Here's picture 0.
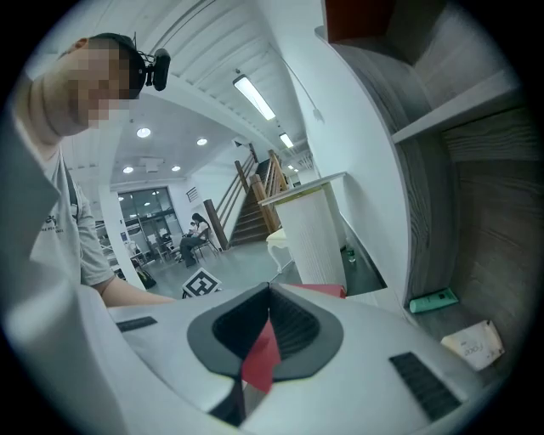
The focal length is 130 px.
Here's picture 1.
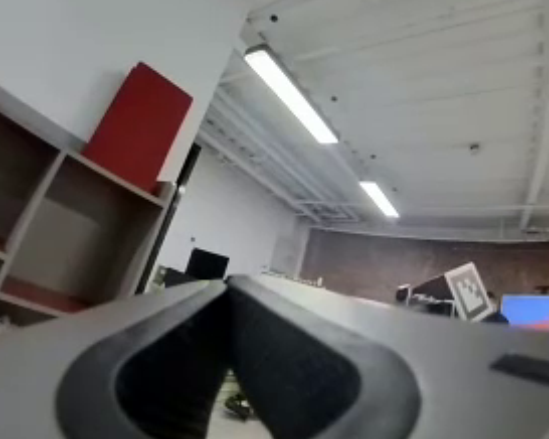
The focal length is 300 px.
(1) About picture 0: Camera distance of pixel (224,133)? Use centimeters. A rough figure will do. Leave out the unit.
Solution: 519
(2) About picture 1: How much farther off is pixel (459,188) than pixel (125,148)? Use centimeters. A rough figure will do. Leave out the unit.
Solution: 319
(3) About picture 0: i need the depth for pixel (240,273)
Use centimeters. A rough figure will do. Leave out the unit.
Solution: 158
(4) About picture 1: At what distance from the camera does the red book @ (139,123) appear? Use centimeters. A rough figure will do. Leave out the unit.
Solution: 59
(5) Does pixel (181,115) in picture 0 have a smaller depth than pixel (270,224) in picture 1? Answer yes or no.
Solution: Yes.
